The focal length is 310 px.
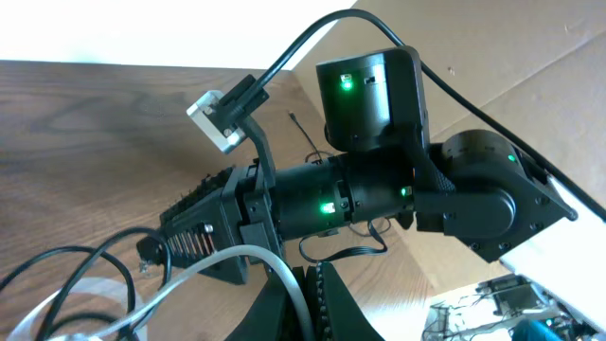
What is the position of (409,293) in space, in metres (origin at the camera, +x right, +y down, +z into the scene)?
(0.274, 0.322, 0.806)

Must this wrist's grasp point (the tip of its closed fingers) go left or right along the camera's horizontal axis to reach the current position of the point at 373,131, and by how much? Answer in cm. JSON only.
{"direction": "right", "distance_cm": 4.7}

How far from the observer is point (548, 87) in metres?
0.660

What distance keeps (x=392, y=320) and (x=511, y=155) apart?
23.67 inches

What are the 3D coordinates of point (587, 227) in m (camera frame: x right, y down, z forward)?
(0.177, 0.036, 0.191)

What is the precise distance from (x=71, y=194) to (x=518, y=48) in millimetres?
862

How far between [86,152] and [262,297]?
0.449m

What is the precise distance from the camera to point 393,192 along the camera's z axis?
22.3 cm

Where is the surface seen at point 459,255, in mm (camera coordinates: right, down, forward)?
(432, 237, 856)

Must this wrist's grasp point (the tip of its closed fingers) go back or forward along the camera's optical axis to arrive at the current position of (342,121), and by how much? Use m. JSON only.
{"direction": "forward", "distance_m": 0.113}

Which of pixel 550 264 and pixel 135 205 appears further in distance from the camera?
pixel 135 205

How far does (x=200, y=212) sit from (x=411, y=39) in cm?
75.0

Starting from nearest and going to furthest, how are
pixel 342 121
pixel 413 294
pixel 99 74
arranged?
pixel 342 121 → pixel 99 74 → pixel 413 294

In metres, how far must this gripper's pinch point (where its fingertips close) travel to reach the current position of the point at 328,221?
0.130

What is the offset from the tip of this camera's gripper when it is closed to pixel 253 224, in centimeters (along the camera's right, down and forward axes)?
(-3.2, 0.1, 10.2)

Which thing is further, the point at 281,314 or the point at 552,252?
the point at 552,252

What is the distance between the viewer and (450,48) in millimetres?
731

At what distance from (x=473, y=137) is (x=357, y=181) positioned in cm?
9.5

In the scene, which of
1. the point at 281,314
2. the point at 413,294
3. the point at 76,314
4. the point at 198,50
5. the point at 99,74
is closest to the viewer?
the point at 281,314

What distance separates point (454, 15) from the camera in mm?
710

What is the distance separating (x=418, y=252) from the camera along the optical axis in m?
0.914

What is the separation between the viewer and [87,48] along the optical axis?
0.459 m

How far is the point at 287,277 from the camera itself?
7.9 centimetres

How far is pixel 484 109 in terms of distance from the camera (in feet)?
2.396

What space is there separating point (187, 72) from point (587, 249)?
659 millimetres

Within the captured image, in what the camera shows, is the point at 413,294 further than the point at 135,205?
Yes

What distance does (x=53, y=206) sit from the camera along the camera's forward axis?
35.5 centimetres
